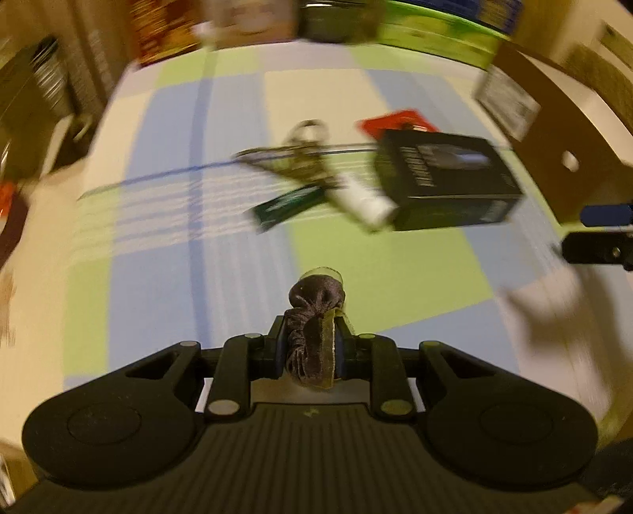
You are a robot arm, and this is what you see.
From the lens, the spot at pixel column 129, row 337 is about 17 centimetres away.
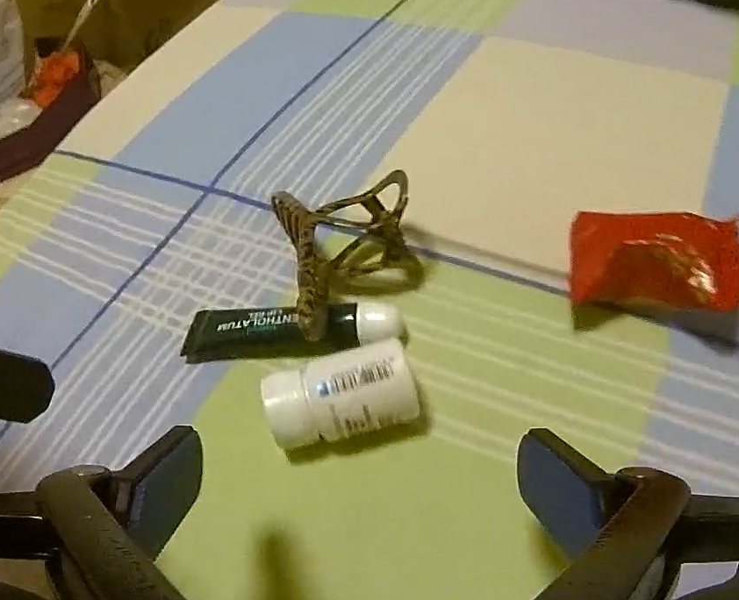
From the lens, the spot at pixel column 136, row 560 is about 7 centimetres away.
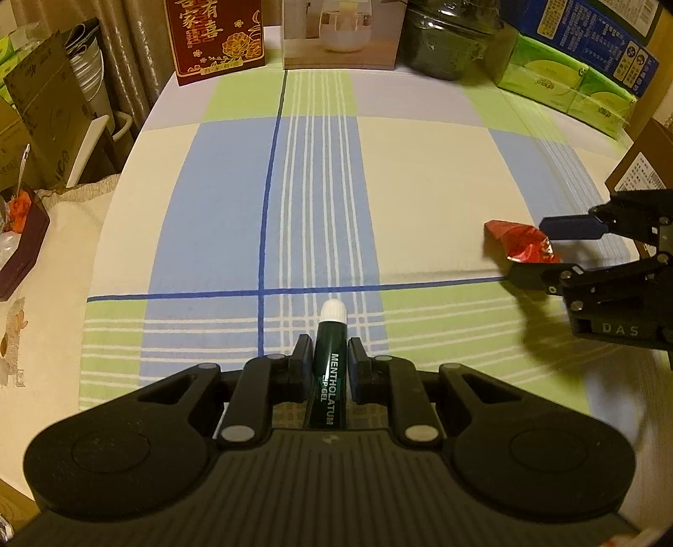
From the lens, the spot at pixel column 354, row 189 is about 22 centimetres away.
